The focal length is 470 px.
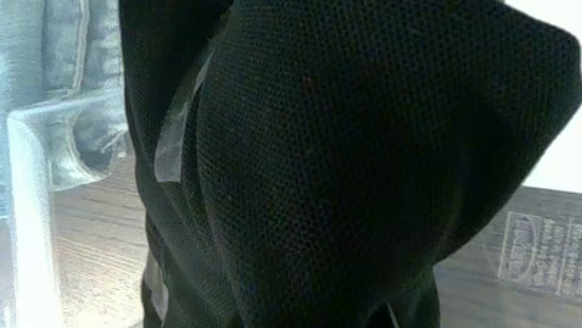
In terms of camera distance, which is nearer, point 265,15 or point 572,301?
point 265,15

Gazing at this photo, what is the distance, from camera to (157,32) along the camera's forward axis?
114 millimetres

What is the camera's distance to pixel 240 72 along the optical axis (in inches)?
3.02

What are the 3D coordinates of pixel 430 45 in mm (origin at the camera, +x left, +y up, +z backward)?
(-21, 18, -70)

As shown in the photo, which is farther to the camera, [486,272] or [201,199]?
[486,272]

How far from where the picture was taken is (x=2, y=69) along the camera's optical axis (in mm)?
208

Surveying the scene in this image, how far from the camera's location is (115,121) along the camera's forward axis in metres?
0.216

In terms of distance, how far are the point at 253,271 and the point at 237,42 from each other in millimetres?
38

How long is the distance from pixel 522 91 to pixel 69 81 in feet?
0.663

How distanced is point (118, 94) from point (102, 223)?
9.1cm

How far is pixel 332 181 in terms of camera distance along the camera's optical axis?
0.232 ft

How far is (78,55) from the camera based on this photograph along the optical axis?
21.3 cm

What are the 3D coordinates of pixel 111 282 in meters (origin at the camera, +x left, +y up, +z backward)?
(0.104, -0.069, -0.272)

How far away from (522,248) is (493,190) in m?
0.106

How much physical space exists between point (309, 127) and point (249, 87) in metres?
0.013

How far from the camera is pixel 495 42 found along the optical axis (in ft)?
0.229

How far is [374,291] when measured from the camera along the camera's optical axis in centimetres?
7.3

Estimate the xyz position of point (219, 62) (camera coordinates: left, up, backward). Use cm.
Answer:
(1.3, 1.8, -8.1)

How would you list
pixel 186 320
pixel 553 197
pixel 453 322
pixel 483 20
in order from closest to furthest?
1. pixel 483 20
2. pixel 186 320
3. pixel 553 197
4. pixel 453 322

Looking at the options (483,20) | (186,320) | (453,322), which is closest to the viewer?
(483,20)

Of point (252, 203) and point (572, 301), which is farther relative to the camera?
point (572, 301)

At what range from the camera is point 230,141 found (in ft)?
0.250

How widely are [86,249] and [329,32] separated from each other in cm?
25.0
